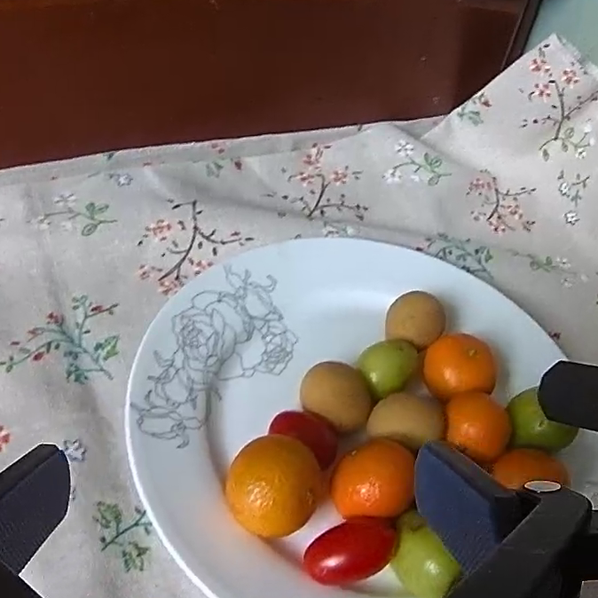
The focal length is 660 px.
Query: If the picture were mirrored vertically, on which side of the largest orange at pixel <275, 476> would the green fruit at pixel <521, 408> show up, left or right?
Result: Right
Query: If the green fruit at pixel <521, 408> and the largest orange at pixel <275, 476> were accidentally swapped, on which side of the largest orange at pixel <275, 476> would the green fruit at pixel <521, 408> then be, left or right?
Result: Left
